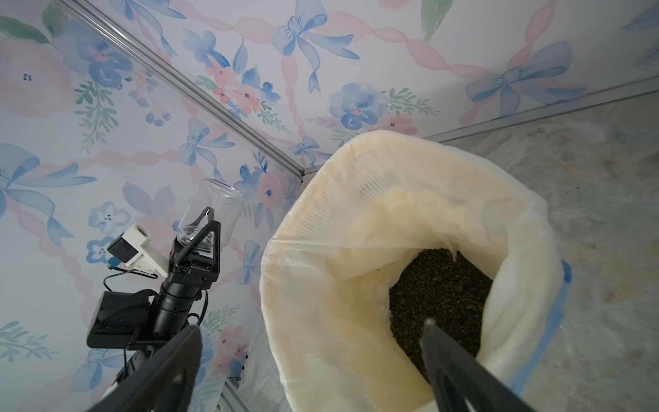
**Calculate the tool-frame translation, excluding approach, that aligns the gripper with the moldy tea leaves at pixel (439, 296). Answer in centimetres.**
20.8cm to the right; 21.4cm down

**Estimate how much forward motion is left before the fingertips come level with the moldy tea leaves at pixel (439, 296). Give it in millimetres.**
225mm

